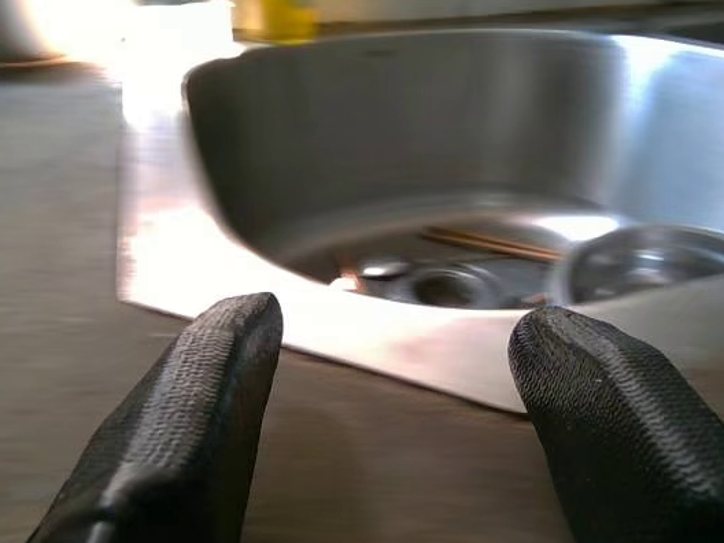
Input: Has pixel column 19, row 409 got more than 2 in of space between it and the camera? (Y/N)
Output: Y
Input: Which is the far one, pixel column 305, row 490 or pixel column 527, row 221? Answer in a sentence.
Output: Pixel column 527, row 221 lies farther out.
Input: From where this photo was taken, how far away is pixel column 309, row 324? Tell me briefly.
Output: Somewhere near 5.1 in.
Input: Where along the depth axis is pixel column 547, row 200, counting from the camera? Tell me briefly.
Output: 23.7 in or so.
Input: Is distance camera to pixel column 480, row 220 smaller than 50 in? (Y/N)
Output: Y
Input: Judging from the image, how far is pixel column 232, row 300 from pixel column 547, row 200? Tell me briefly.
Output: Best guess: 22.0 in.
